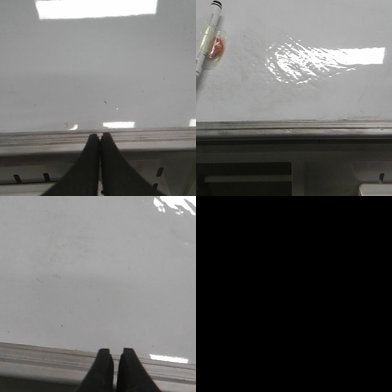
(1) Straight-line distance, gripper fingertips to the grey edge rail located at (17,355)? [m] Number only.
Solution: 0.091
